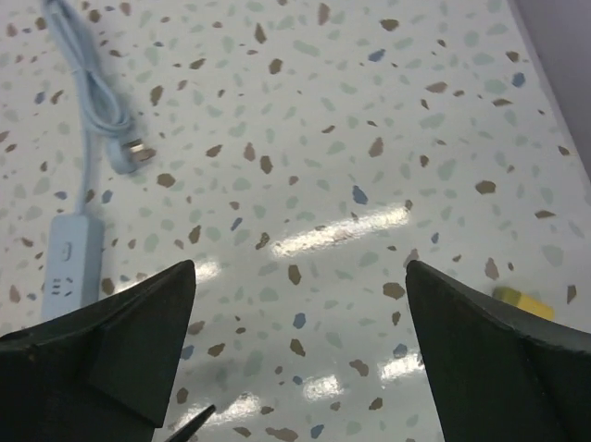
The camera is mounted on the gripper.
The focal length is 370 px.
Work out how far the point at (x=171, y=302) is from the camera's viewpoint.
Approximately 0.125 m.
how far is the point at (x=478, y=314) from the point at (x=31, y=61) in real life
About 0.560 m apart.
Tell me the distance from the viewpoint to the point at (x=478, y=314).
Somewhere near 0.087 m.
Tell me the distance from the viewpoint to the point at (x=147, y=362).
The camera is 0.106 m from the point at (x=147, y=362).
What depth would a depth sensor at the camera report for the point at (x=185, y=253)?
The point at (x=185, y=253) sits about 0.385 m away.
